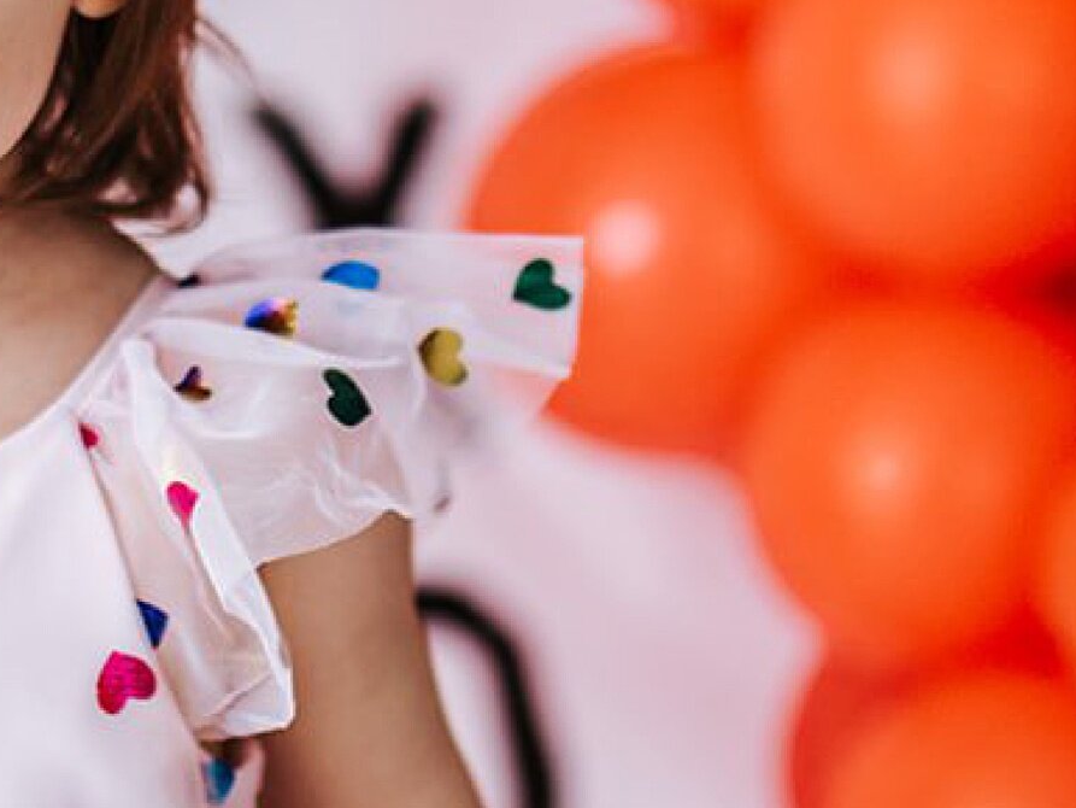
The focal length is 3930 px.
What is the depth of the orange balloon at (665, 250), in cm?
173.8
